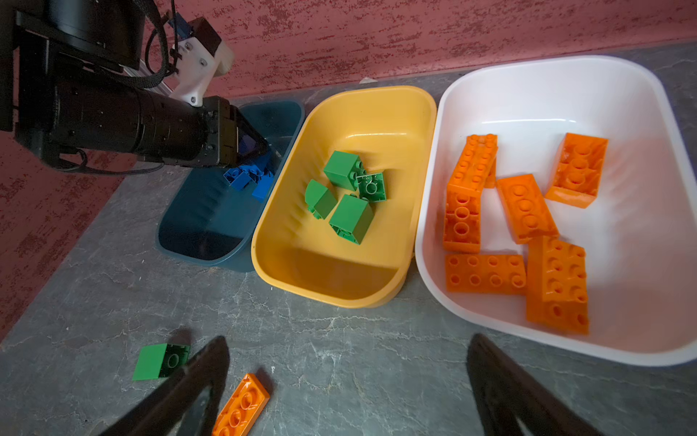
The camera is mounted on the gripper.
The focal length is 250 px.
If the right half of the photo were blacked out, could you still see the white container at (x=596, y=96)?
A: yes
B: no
B: no
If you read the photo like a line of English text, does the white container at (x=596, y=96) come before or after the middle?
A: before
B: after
B: after
